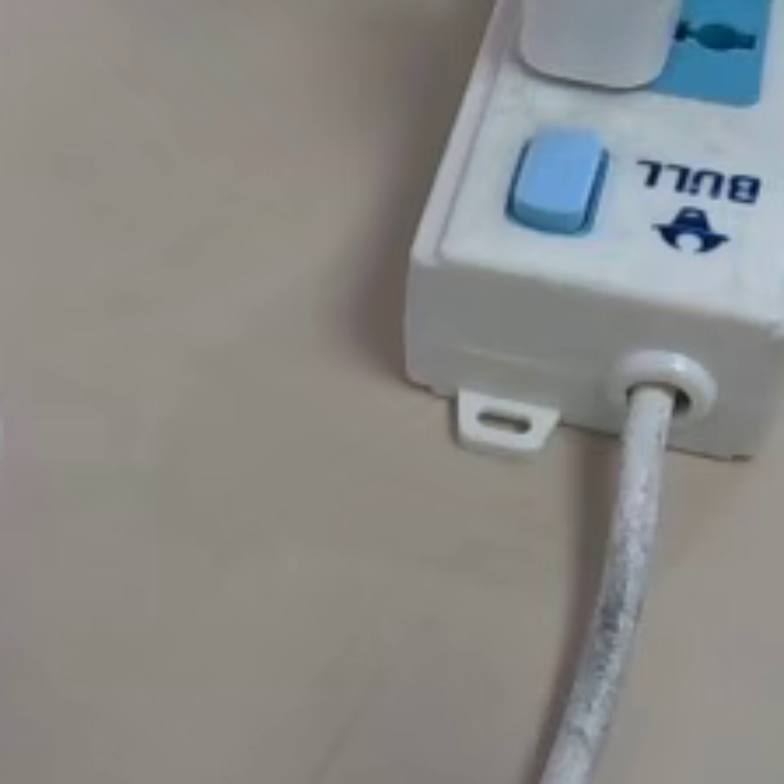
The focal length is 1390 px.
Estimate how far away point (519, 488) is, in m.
0.21
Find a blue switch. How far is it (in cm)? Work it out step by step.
Pixel: (554, 180)
Opposite edges: (517, 169), (598, 189)
Apparent size = √((598 − 517)² + (189 − 169)²) = 83 px
Actual size ≈ 1.2 cm
Depth = focal length × actual size / apparent size = 1390 × 1.2 / 83 = 20.1 cm
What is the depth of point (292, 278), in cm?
24.2
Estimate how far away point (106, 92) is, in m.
0.27
